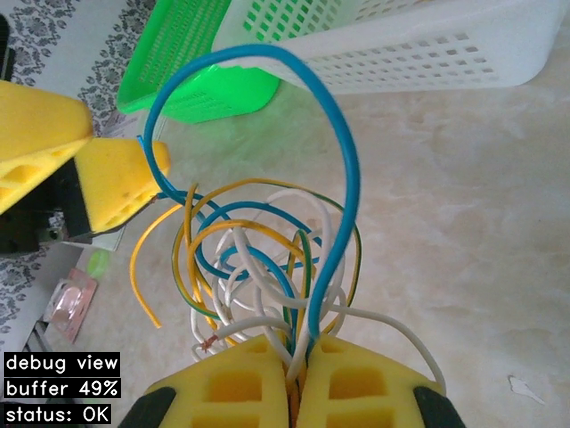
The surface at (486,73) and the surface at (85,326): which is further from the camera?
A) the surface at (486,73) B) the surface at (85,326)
B
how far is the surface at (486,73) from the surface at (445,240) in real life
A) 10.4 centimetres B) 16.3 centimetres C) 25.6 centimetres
A
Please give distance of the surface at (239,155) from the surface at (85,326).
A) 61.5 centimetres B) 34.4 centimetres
B
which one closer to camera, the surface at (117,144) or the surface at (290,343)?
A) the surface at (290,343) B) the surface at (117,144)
A
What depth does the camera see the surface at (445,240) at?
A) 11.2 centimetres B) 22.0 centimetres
B
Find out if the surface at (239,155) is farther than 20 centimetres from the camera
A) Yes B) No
A
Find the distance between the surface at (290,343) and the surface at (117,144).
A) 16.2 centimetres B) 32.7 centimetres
A
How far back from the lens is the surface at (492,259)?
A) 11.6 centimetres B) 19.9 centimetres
B
